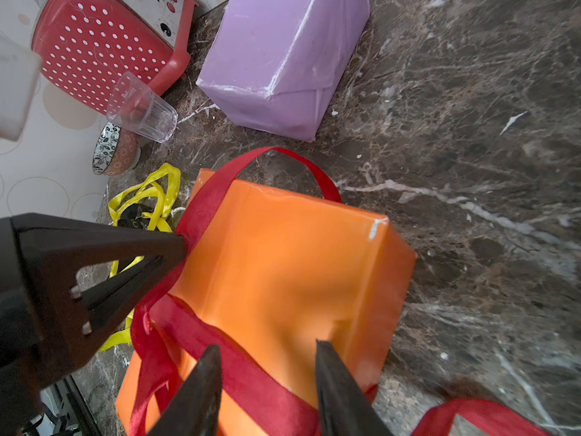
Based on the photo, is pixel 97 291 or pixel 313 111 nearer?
pixel 97 291

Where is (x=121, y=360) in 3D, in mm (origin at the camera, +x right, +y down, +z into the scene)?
(-268, 210, 361)

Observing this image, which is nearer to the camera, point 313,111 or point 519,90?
point 519,90

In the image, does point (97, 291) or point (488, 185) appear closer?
point (97, 291)

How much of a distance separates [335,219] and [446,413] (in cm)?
14.0

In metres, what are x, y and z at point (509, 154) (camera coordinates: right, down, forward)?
(0.146, -0.040, 0.178)

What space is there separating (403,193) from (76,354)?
23.0cm

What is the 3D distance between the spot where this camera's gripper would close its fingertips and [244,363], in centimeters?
2.9

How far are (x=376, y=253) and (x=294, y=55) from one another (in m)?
0.174

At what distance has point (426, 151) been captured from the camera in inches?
8.05

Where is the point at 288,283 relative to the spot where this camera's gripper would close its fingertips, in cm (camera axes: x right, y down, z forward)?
(0.7, -2.1, 2.2)

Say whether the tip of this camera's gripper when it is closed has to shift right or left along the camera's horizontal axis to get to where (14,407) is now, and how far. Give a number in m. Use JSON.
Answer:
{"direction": "left", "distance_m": 0.087}

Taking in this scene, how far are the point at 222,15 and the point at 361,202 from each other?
1.416 feet

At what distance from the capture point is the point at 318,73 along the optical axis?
0.228m

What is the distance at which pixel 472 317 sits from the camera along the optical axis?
6.65 inches

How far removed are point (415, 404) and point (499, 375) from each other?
0.169 ft

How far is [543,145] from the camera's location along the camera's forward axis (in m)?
0.171

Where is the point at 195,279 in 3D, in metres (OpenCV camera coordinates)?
(-0.061, 0.036, 0.150)

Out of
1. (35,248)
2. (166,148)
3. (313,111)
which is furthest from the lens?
(166,148)

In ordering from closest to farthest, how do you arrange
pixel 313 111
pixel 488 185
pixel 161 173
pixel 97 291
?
pixel 97 291 < pixel 488 185 < pixel 313 111 < pixel 161 173

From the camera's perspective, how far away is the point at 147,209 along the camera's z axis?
0.419 meters

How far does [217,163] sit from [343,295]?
0.953 feet

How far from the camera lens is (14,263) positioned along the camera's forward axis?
8.1 cm

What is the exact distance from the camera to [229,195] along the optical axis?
151 millimetres

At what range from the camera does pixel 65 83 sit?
1.395ft

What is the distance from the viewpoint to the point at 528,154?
0.570ft

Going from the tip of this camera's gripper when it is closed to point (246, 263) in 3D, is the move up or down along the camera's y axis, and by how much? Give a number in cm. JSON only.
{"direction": "up", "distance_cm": 2.6}
